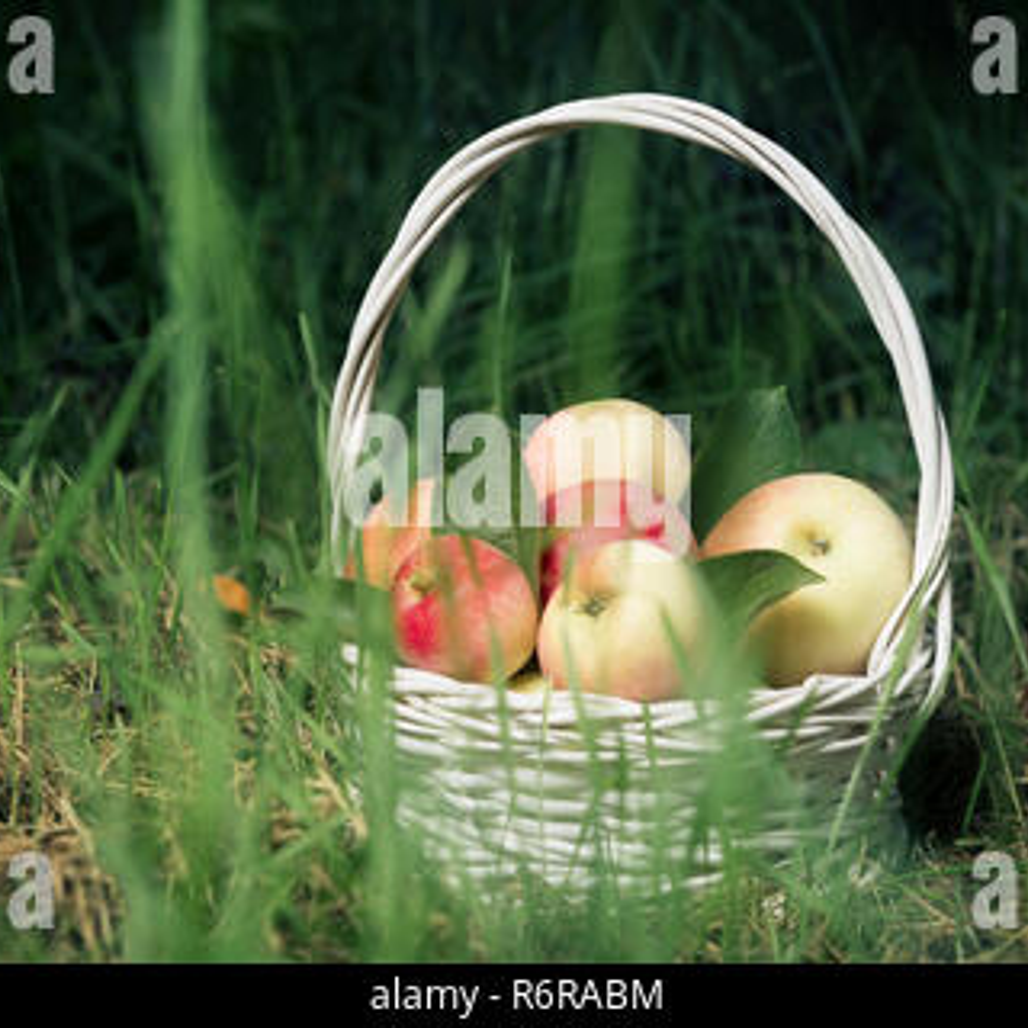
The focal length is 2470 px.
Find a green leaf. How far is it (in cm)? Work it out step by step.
Position in the image: (743, 454)
Endpoints: (695, 528), (785, 390)
Span in the image = sqrt((785 - 695)^2 + (528 - 390)^2) = 165 px
True span ≈ 6.3 cm
Distance = focal length * true span / span in the image = 2470 * 6.3 / 165 = 94.3 cm
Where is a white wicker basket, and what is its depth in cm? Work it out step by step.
Position in the image: (560, 737)
Endpoints: (637, 878), (676, 101)
Span in the image = sqrt((676 - 637)^2 + (878 - 101)^2) = 778 px
True span ≈ 25.9 cm
Distance = focal length * true span / span in the image = 2470 * 25.9 / 778 = 82.2 cm
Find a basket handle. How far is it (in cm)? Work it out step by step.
Position in the image: (714, 139)
Endpoints: (406, 223), (933, 390)
Span in the image = sqrt((933 - 406)^2 + (390 - 223)^2) = 553 px
True span ≈ 19.1 cm
Distance = focal length * true span / span in the image = 2470 * 19.1 / 553 = 85.3 cm
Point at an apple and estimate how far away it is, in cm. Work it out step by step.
Position in the image: (836, 557)
Endpoints: (807, 477), (833, 673)
Span in the image = sqrt((833 - 807)^2 + (673 - 477)^2) = 198 px
True span ≈ 7.0 cm
Distance = focal length * true span / span in the image = 2470 * 7.0 / 198 = 87.3 cm
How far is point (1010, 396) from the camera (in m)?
1.209
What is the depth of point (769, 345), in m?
1.252
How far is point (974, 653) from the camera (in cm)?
102.9
